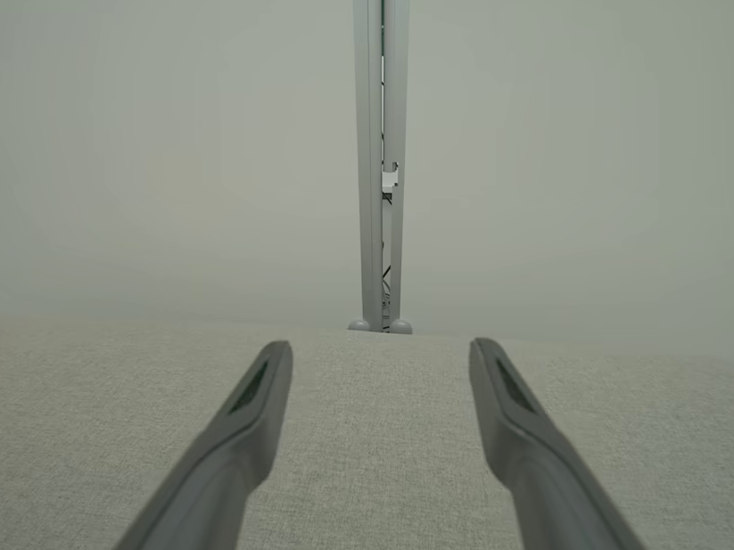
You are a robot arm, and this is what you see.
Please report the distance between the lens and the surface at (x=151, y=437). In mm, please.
292

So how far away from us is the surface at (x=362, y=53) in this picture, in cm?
62.7

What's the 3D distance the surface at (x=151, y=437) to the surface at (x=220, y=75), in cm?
54.1

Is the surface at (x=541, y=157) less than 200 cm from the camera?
yes

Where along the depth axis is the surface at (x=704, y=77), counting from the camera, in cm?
57.8

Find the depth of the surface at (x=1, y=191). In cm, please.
76.1

